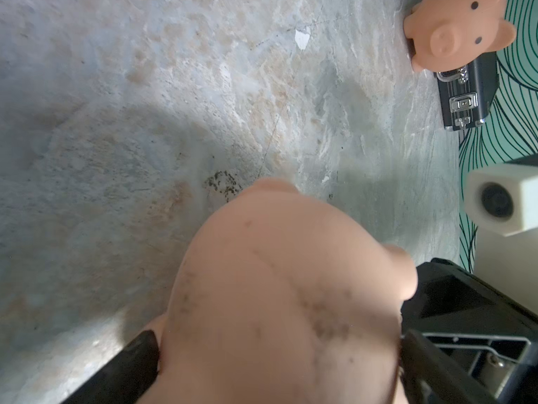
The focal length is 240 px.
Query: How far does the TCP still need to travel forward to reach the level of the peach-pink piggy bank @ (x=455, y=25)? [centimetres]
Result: 29.2 cm
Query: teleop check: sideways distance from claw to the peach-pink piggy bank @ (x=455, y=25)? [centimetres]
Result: 22.2 cm right
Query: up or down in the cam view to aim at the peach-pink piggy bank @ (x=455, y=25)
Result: up
